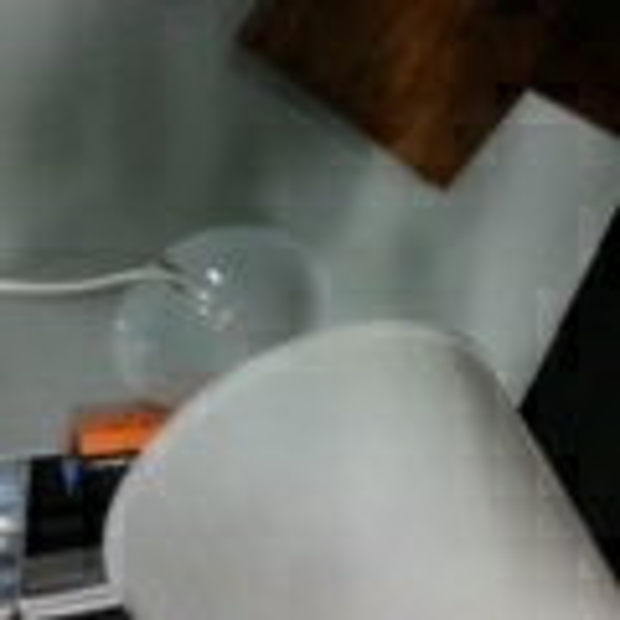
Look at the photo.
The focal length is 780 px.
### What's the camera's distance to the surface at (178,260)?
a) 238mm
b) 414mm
b) 414mm

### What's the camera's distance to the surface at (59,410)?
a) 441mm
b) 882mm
a) 441mm

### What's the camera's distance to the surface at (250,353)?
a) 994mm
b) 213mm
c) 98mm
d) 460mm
d) 460mm

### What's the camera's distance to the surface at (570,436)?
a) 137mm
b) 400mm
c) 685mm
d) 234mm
c) 685mm

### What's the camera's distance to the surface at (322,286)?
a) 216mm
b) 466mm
b) 466mm

